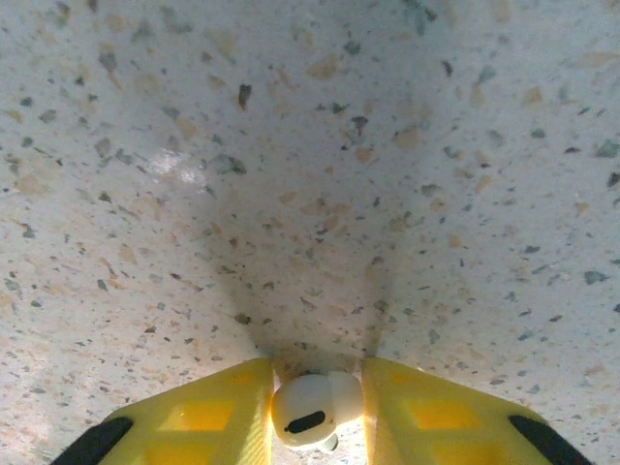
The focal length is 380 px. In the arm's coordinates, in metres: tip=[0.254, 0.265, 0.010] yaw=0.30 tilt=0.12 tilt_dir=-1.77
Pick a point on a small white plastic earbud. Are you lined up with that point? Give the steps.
Small white plastic earbud: at (313, 404)
Where the gripper would land: (317, 377)
Offset right in the picture ≈ -0.001 m
Offset up in the picture ≈ 0.004 m
Picture right, in the arm's axes = (cos(yaw), sin(yaw)) = (cos(0.30), sin(0.30)) = (0.955, 0.296)
Picture up, in the arm's axes = (-sin(yaw), cos(yaw)) = (-0.296, 0.955)
Move = offset right * picture right + offset up * picture up = -0.001 * (0.955, 0.296) + 0.004 * (-0.296, 0.955) = (-0.002, 0.004) m
Target = tip + move = (0.254, 0.265) + (-0.002, 0.004) = (0.252, 0.269) m
Distance to move = sqrt((-0.002)^2 + 0.004^2) = 0.004 m
Lined up (within 0.02 m)? 0.004 < 0.02, so yes
